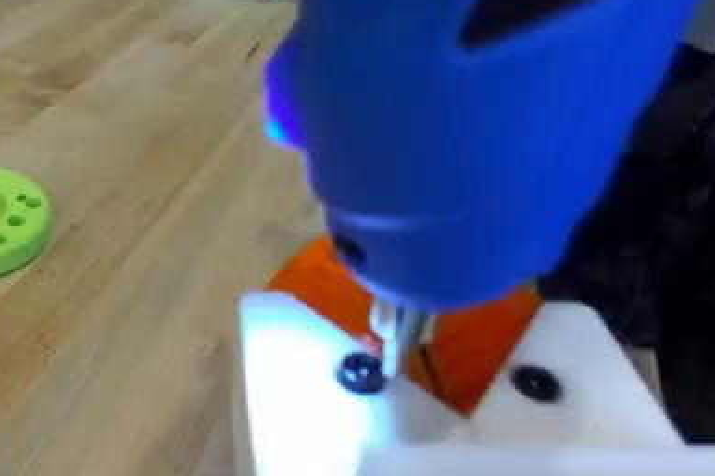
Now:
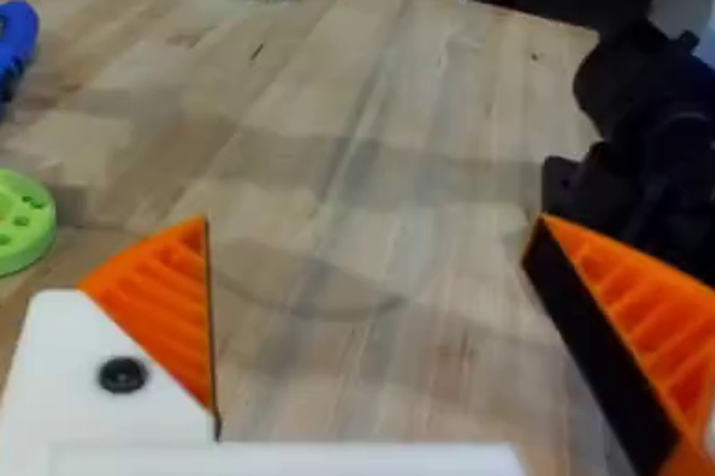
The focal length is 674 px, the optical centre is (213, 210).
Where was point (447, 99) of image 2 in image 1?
hidden
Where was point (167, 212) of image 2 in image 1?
[162, 211]
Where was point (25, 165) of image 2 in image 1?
[19, 164]
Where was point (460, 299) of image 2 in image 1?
hidden
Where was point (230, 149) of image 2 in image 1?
[226, 148]
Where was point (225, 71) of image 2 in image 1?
[221, 70]
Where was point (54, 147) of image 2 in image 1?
[49, 146]
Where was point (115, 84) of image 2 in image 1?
[111, 83]
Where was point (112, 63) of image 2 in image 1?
[107, 62]
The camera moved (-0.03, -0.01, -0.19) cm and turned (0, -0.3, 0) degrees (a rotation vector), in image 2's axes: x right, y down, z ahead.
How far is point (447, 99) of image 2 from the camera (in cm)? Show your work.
In image 1: hidden, so can't triangulate
Estimated depth ≈ 64.7 cm
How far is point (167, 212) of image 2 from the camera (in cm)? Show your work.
In image 1: (162, 211)
Lens distortion: small
Corrected for the turn = (162, 211) rotated by (0, 0.3, 0) degrees = (166, 211)
Parallax in x = 166 − 167 = -1 px, too small to triangulate
Estimated depth ≈ 45.4 cm
